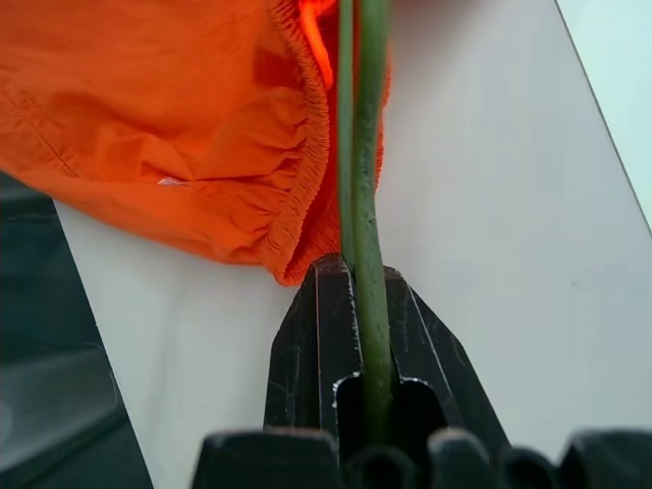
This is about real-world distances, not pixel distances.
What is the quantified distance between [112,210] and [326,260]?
15.7 centimetres

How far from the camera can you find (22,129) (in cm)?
20.2

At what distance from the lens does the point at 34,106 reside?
20.4 cm

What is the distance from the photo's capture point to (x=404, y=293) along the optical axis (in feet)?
0.229

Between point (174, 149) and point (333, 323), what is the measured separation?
0.575 feet

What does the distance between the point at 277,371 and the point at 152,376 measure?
170 millimetres

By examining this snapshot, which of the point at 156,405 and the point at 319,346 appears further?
the point at 156,405

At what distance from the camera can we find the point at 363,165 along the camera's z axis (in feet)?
0.231

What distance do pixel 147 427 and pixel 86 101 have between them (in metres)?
0.171

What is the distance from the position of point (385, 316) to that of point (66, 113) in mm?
217

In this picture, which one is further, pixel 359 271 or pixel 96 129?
pixel 96 129

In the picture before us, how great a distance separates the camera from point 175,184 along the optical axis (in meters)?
0.201

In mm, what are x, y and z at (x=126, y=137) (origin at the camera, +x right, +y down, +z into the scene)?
(-101, -56, 209)

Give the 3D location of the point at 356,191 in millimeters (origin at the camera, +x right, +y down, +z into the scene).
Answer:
(6, -9, 71)

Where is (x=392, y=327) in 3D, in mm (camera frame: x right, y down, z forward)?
(11, 13, 64)

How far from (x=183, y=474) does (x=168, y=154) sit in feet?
0.537

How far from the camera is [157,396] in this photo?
0.671 ft

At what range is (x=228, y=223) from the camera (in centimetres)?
16.2

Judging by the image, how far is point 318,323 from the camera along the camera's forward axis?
64 mm

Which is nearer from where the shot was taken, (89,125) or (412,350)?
(412,350)

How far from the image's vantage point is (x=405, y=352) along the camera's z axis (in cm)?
6.1
